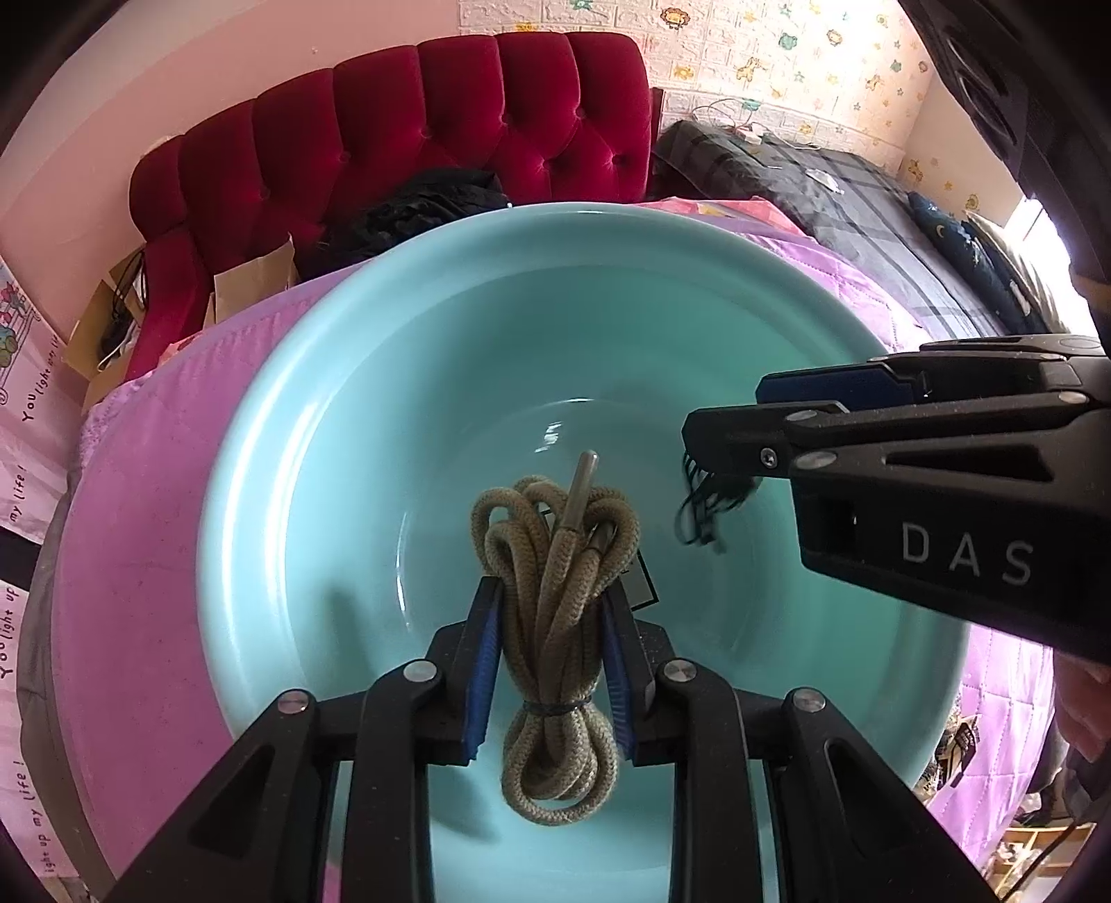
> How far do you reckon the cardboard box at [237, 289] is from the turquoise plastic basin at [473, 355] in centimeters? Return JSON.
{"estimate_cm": 86.0}
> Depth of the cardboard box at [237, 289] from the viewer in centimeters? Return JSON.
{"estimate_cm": 66.2}
